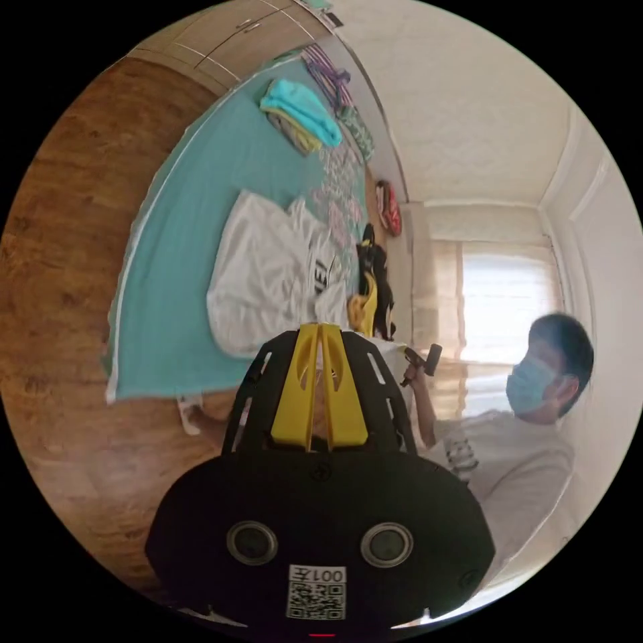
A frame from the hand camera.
farther from lens, the surface at 460,289 or the surface at 228,205: The surface at 460,289.
the surface at 424,337 depth: 7.5 ft.
sensor-to-surface at 175,250 distance: 0.8 ft.
spatial distance the surface at 371,187 to the surface at 460,289: 5.5 ft.
the surface at 403,293 distance from lens: 7.8 ft.
farther of the surface at 371,187 and the surface at 297,175: The surface at 371,187.
